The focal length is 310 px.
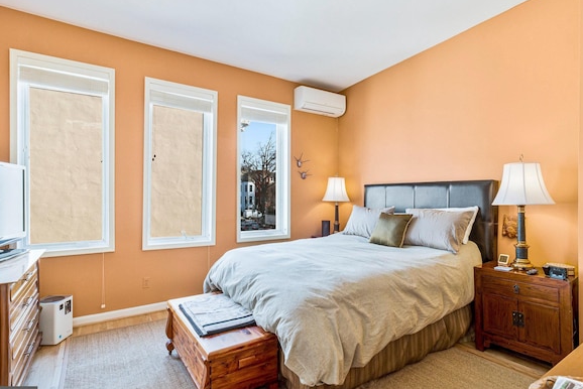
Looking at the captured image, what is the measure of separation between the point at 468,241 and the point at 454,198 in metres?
0.47

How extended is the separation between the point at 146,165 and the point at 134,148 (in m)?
0.21

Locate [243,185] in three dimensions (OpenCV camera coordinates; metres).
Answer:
(-0.62, -0.11, 4.01)

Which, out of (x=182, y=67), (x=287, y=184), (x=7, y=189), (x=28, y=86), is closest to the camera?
(x=7, y=189)

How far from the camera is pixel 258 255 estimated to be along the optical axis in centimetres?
254

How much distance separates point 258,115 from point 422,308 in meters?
3.01

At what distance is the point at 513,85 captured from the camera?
2753 mm

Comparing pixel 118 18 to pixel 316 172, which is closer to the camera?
pixel 118 18

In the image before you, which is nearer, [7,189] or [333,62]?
[7,189]

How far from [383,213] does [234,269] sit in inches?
66.0

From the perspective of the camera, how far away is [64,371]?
2161 millimetres

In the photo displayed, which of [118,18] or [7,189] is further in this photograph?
[118,18]

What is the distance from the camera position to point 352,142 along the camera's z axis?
179 inches

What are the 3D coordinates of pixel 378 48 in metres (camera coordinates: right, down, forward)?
(0.97, -1.62, 3.45)

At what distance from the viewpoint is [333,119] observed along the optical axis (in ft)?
15.7

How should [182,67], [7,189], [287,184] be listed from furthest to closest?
[287,184] → [182,67] → [7,189]

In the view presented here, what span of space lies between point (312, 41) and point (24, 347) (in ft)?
11.5

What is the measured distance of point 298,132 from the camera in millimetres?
4405

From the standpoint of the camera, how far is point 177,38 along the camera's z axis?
10.6ft

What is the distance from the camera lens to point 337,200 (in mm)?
4311

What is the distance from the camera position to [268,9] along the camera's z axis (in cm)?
272

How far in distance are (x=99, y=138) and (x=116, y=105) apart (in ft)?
1.26

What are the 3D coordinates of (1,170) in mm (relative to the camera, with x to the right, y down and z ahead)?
(-2091, -171, 2226)
